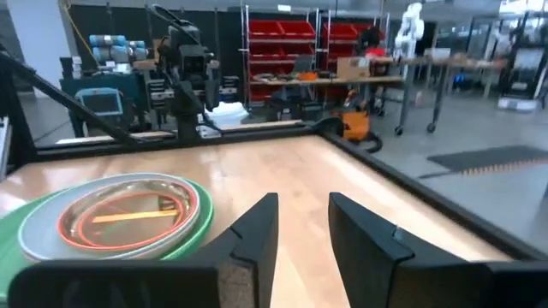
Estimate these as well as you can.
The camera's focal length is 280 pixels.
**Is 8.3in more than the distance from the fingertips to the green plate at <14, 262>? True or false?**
False.

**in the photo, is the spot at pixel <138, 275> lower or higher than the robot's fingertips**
Lower.

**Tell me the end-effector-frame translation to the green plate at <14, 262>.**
Left by 8.9in / down by 4.2in / forward by 3.4in.

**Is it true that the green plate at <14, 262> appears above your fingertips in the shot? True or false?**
False.

